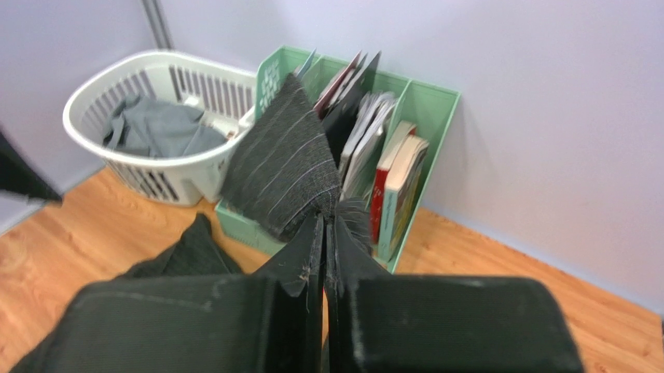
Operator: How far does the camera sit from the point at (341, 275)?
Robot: about 8.3 cm
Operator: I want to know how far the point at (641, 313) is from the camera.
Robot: about 58.3 cm
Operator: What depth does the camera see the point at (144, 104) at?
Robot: about 71.0 cm
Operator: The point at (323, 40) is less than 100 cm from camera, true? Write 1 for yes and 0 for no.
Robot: 1
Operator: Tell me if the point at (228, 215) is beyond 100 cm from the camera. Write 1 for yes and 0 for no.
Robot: 0
